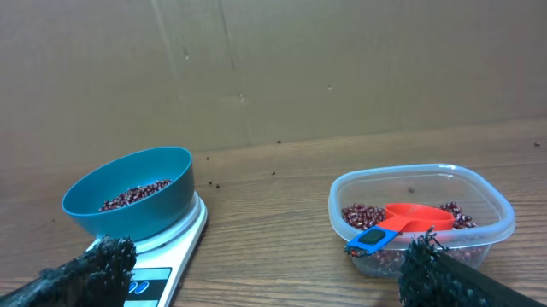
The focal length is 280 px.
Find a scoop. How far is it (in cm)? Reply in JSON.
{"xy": [407, 220], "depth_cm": 25.4}
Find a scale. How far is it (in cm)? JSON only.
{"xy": [166, 251], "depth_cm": 34.4}
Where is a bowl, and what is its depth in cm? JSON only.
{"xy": [135, 221], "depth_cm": 31.7}
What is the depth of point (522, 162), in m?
0.413
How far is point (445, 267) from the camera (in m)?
0.074
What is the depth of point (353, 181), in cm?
33.2
